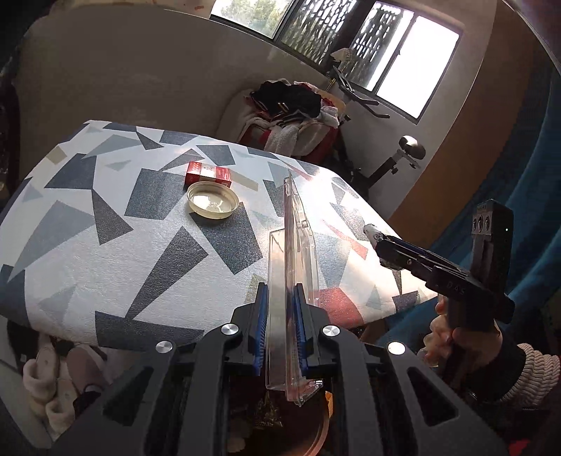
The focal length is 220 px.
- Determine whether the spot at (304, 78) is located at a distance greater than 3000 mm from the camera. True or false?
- false
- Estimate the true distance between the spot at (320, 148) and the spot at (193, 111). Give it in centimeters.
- My estimate is 82.5 cm.
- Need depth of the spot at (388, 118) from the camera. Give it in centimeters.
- It's 136.5 cm away.
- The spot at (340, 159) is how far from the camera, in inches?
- 57.1 in.
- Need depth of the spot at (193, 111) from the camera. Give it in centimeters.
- Its depth is about 106.7 cm.
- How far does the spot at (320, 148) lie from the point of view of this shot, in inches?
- Roughly 50.1 in.
